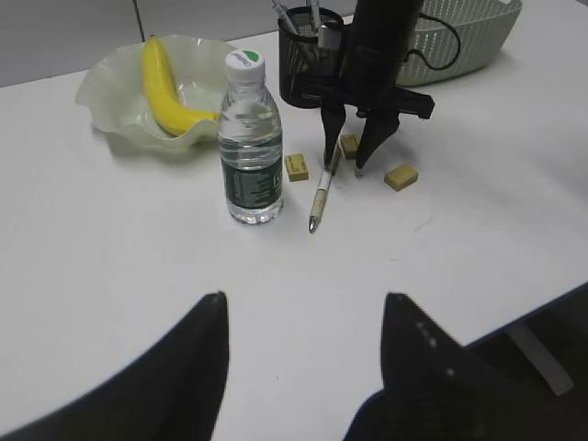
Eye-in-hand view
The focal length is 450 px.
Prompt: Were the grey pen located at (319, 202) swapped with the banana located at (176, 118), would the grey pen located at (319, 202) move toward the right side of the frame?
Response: no

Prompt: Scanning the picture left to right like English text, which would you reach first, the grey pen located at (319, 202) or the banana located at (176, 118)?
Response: the banana

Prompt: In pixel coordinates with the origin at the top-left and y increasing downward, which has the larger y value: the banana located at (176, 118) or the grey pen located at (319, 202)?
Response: the grey pen

